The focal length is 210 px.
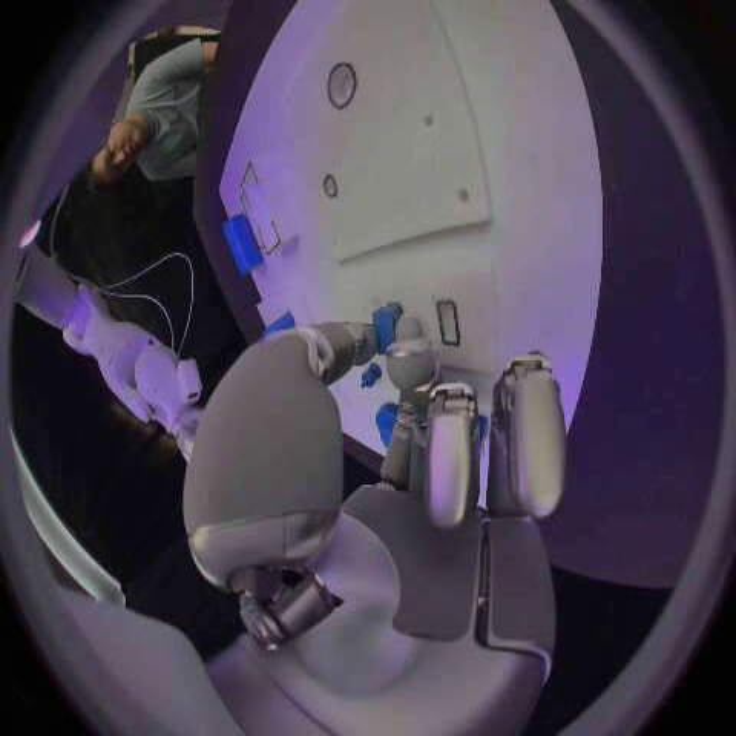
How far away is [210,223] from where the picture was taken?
30.0 centimetres

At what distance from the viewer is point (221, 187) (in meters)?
0.21

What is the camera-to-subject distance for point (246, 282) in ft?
1.01

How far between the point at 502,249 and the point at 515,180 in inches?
1.06

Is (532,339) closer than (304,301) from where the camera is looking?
Yes

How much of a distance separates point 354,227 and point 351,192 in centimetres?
1.8

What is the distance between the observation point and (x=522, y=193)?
6.2 centimetres

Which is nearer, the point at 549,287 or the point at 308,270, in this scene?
the point at 549,287

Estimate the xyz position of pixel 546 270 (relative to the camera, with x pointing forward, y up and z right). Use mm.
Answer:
(70, 35, 80)

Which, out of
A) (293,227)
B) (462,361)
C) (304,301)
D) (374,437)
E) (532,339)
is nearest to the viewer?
(532,339)

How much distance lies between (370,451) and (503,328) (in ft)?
0.90

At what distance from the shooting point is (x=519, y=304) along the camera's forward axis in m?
0.09

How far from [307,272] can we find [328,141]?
98 mm

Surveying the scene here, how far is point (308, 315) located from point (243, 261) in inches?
4.02

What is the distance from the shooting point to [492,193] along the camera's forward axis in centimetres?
7.1

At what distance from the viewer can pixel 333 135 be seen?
92 mm

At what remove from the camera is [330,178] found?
0.11 metres

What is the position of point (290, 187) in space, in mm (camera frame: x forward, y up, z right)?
(137, 116, -65)

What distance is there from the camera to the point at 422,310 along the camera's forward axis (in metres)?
0.12

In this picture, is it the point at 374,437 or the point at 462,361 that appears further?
the point at 374,437

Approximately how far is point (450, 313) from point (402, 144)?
2.95 inches

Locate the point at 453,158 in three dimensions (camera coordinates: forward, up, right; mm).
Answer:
(68, 72, 35)

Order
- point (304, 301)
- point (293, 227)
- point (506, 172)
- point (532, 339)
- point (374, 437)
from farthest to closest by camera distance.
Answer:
point (374, 437) > point (304, 301) > point (293, 227) > point (532, 339) > point (506, 172)
